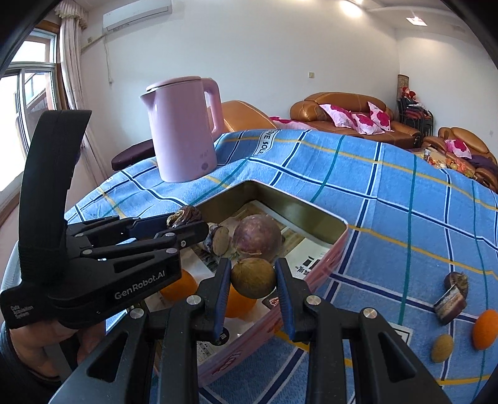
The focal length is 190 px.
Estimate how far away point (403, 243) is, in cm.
18.2
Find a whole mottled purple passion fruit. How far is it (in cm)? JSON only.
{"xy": [257, 238], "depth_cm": 16.9}
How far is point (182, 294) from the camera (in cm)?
15.2
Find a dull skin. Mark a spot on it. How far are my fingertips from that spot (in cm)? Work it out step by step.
Where the fingertips would meet: at (252, 266), depth ~ 12.9 cm
Dull skin: at (253, 282), depth ~ 10.5 cm
Ahead = object depth - fingertip depth = 10.5 - 12.9 = -2.4 cm
Right of the fingertips ~ 0.0 cm
Down from the fingertips ~ 0.3 cm
Straight-line distance = sqrt(ahead**2 + right**2 + down**2) = sqrt((-2.4)**2 + 0.0**2 + 0.3**2) = 2.4 cm
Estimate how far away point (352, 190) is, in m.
0.276
